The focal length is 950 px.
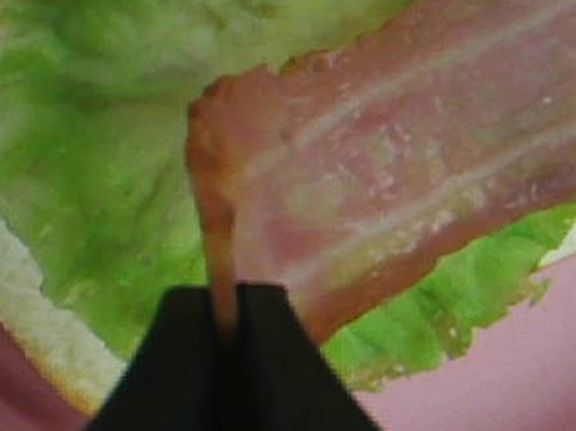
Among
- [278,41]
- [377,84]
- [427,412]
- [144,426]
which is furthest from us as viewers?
[427,412]

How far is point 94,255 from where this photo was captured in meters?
0.172

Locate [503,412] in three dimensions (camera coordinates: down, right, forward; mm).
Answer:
(43, 48, 227)

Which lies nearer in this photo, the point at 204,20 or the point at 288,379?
the point at 288,379

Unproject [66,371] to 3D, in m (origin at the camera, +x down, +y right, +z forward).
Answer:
(0.029, -0.041, 0.180)

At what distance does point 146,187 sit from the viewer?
0.173 meters

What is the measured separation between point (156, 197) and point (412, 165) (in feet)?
0.157

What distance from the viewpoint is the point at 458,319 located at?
0.193m

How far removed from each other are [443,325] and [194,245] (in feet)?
0.169

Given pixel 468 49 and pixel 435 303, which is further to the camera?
pixel 435 303

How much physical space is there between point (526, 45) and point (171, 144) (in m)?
0.064

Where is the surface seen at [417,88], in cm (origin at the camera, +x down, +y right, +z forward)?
(-2.0, 2.1, 15.4)

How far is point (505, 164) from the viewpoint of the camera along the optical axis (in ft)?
0.528

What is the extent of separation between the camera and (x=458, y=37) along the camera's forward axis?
155mm

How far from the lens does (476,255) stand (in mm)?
193

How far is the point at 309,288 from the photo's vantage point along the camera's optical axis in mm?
152

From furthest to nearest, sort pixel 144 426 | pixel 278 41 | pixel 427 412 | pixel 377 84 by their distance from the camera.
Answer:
pixel 427 412 → pixel 278 41 → pixel 377 84 → pixel 144 426

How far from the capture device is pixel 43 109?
0.533 ft

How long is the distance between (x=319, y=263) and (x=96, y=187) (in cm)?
4.5

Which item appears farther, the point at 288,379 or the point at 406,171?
the point at 406,171

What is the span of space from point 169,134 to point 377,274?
0.045 m

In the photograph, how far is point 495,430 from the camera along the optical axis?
0.227m
